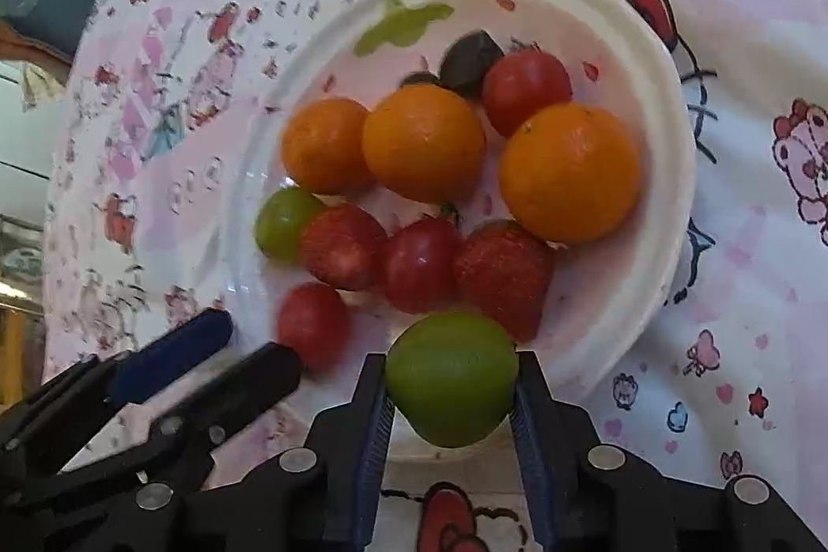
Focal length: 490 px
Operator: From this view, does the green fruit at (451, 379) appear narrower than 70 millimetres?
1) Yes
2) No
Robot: 1)
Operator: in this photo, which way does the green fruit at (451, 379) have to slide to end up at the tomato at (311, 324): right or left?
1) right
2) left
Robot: 2)
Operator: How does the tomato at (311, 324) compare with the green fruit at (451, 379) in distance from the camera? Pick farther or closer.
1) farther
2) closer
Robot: 1)
